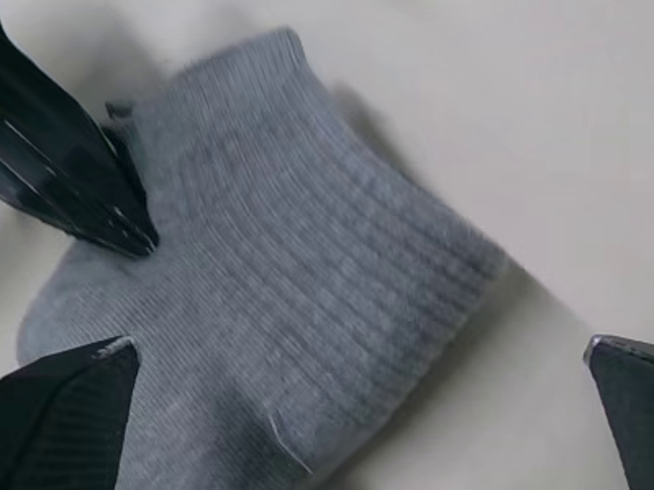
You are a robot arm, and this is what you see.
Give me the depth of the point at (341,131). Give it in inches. 5.2 in.
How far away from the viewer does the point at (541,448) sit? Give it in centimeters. 10.9 cm.
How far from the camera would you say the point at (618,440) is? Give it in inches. 3.7 in.
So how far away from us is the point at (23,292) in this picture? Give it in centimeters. 20.4 cm.
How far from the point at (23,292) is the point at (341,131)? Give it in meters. 0.129 m.
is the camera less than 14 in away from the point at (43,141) Yes.
